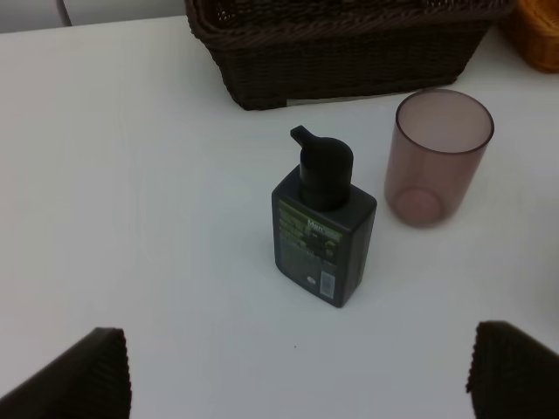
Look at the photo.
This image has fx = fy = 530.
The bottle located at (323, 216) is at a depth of 32 cm.
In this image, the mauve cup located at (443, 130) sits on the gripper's right.
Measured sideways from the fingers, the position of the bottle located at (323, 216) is 2 cm to the right.
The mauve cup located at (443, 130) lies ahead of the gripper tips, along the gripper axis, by 30 cm.
